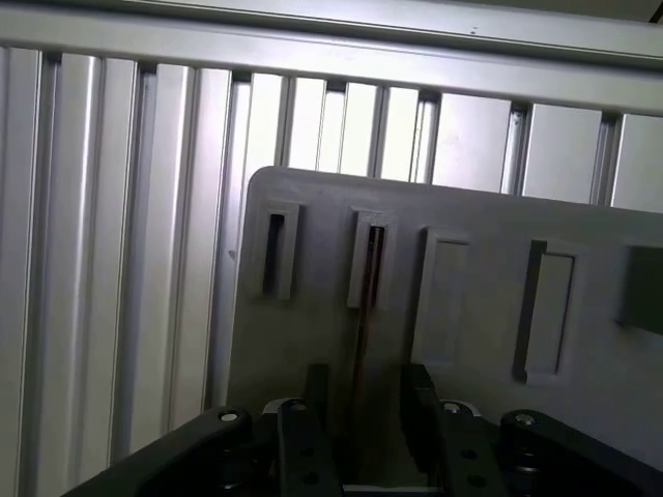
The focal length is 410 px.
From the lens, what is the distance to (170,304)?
17.5 cm

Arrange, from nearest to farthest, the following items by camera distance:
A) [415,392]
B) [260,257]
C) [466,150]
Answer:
[415,392], [260,257], [466,150]

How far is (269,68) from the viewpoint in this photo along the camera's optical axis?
0.557 feet

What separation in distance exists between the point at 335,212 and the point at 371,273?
28 mm

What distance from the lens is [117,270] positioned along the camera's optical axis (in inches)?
6.85

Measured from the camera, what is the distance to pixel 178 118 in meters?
0.17

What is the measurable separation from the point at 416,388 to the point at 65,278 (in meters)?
0.15

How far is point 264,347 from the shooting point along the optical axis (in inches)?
6.63

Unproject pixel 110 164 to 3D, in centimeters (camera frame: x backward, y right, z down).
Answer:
(-17.2, -9.4, -3.7)

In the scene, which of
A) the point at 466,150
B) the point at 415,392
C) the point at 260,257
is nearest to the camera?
the point at 415,392

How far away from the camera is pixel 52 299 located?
0.17 metres

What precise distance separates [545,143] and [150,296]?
181 millimetres

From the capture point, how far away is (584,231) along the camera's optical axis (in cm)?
16.7

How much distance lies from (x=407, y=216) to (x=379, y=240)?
1.6 centimetres

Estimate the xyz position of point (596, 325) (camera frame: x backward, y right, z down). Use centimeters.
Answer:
(-17.0, 11.1, 3.1)

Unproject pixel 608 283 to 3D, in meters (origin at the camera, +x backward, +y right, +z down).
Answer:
(-0.169, 0.115, 0.013)

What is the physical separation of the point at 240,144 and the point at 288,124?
0.071 ft

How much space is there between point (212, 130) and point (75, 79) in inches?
2.41

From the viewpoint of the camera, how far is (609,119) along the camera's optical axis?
0.572 feet

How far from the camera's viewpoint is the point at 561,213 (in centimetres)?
16.6

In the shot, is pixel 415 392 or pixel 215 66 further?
pixel 215 66

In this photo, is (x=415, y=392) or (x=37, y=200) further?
(x=37, y=200)

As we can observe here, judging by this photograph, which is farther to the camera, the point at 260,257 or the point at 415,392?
the point at 260,257
